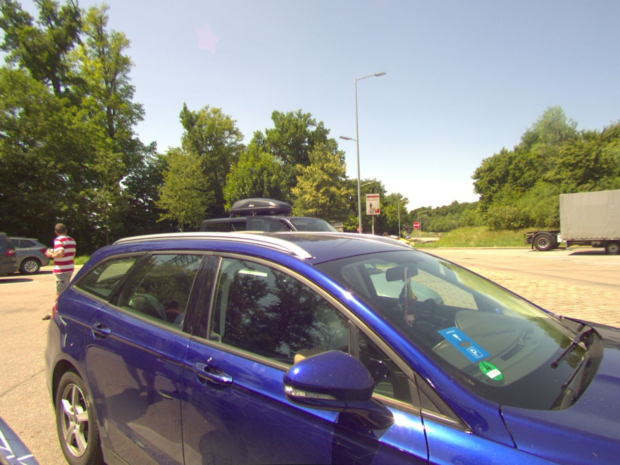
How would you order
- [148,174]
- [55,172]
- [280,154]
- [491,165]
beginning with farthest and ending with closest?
[280,154] → [491,165] → [148,174] → [55,172]

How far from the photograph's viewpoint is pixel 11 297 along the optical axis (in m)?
9.81

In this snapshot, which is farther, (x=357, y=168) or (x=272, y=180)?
(x=272, y=180)

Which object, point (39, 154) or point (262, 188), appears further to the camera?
point (262, 188)

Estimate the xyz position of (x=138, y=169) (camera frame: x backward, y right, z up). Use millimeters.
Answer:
(-38285, -17235, 6095)

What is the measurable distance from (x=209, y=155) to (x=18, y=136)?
23.1 m

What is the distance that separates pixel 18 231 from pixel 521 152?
52.9m

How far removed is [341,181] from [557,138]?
1269 inches

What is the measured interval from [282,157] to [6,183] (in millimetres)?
51606

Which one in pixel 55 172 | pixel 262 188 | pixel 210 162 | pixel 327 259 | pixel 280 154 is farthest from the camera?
pixel 280 154

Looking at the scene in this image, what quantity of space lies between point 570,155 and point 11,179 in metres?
46.4

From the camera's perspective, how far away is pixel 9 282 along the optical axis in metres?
13.2

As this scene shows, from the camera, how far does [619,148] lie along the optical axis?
36.1 m

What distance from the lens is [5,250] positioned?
1293 centimetres

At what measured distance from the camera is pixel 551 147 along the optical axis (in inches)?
1737

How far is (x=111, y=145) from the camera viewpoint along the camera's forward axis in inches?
1225

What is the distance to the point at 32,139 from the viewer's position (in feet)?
86.4

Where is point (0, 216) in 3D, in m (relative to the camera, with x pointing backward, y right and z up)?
(-24.62, -20.13, 0.99)

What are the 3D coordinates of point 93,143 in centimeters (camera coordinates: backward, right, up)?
(-2947, -1676, 666)

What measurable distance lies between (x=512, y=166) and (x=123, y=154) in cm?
4204

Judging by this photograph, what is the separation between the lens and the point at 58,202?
80.0 feet

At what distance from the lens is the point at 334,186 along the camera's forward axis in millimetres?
24773
